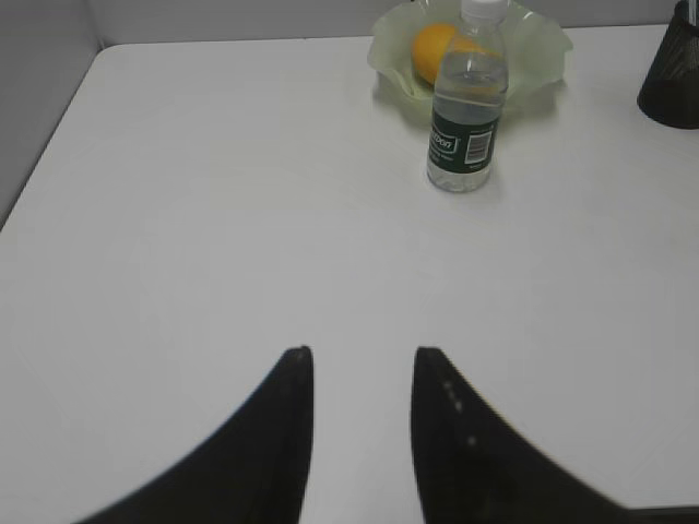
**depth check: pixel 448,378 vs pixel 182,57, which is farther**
Pixel 182,57.

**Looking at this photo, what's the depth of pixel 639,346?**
385 millimetres.

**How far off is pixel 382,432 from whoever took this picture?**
349 millimetres.

